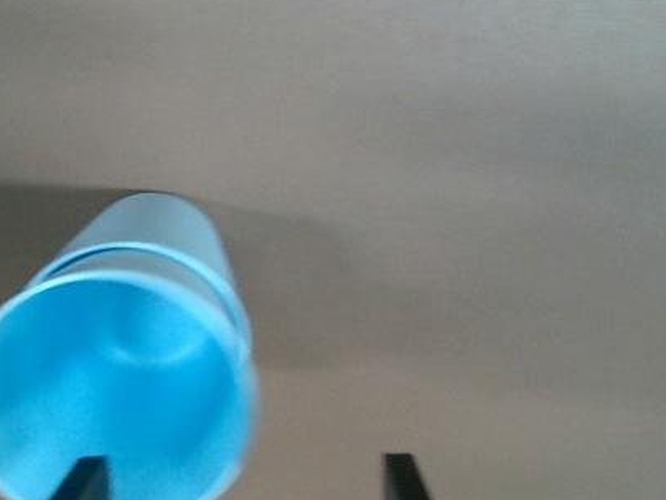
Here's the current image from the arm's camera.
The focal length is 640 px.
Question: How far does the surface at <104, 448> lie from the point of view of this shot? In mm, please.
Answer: About 228 millimetres from the camera.

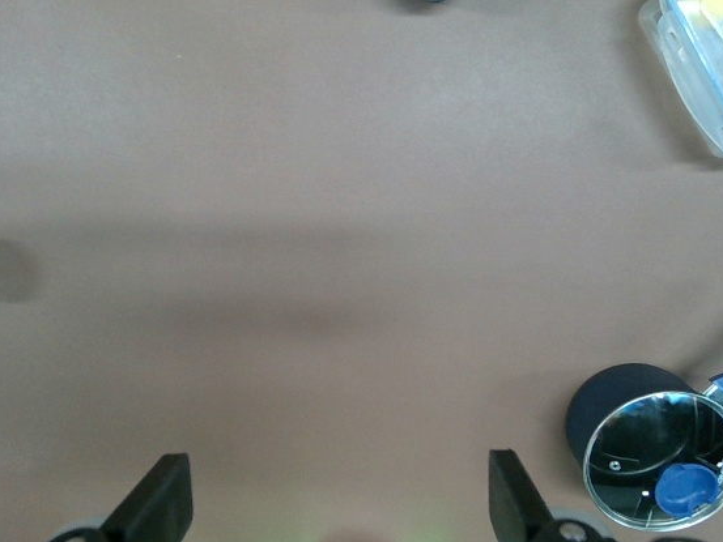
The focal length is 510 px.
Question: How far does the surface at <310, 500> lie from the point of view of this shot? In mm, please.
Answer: About 677 millimetres from the camera.

